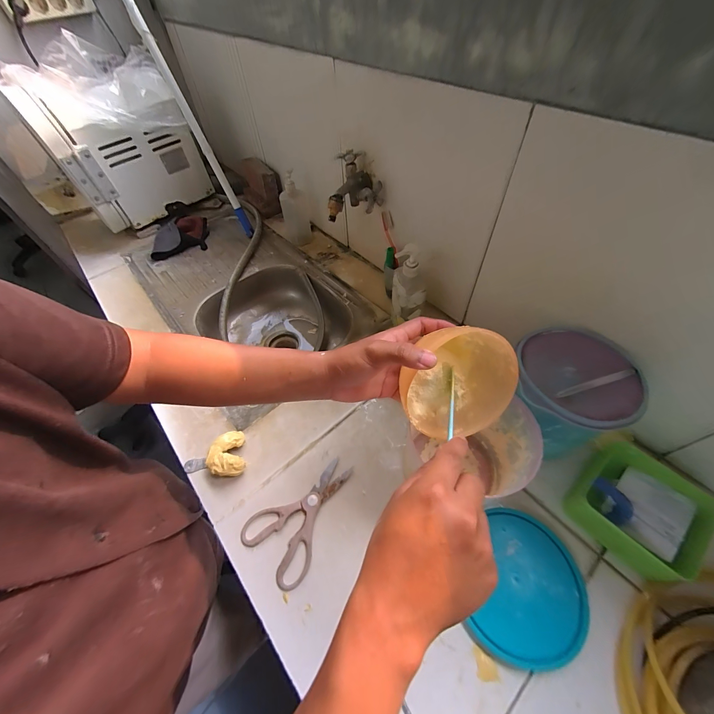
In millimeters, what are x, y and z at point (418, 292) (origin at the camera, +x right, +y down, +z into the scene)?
(117, -123, 581)

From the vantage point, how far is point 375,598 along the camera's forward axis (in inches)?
7.94

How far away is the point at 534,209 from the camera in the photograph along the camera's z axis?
48.0cm

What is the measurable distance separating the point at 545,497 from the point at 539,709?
0.787 ft

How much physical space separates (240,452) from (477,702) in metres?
0.45

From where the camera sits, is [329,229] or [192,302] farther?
[329,229]

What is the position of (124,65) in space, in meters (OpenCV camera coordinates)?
(-0.586, -0.734, 0.771)

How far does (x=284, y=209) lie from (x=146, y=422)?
1.12 meters

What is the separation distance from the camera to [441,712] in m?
0.35

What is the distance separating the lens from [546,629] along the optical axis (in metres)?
0.38

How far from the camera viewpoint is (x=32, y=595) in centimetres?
19.8

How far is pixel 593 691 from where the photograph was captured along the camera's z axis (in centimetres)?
34.6

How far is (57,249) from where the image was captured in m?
1.08

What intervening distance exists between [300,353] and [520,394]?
29.7 centimetres

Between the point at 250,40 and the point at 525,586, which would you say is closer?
the point at 525,586

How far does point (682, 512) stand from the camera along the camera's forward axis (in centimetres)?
41.6

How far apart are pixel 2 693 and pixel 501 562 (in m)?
0.48

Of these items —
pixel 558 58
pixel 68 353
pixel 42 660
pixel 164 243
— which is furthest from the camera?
pixel 164 243

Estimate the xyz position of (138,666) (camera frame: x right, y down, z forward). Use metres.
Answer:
(-0.166, 0.235, 0.232)

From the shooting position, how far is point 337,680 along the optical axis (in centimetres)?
18.7

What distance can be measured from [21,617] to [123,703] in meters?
0.10

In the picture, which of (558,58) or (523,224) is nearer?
(558,58)

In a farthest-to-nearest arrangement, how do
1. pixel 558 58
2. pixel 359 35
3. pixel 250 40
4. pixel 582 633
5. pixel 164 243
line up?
pixel 164 243 > pixel 250 40 > pixel 359 35 > pixel 582 633 > pixel 558 58
